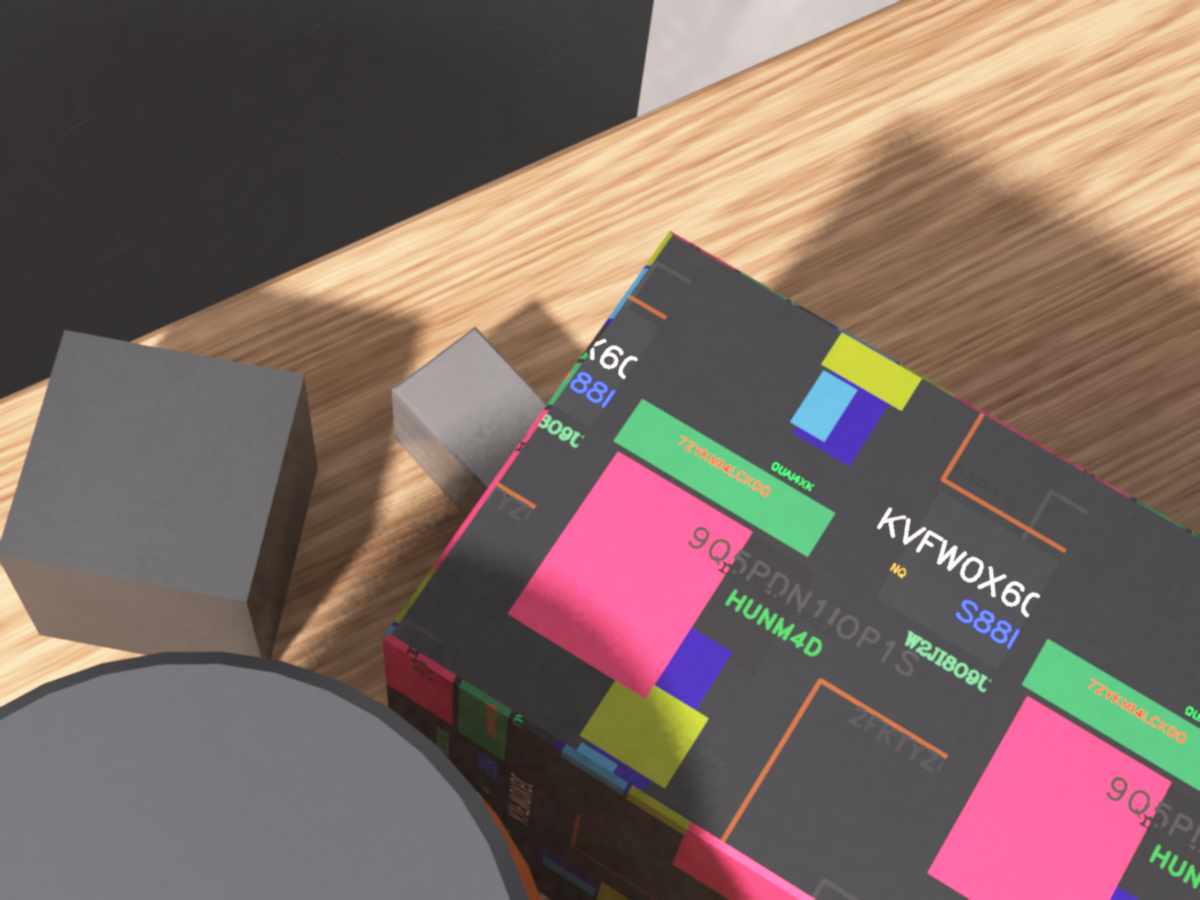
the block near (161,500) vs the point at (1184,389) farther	The point at (1184,389)
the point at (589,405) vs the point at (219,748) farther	The point at (589,405)
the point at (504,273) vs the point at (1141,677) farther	The point at (504,273)
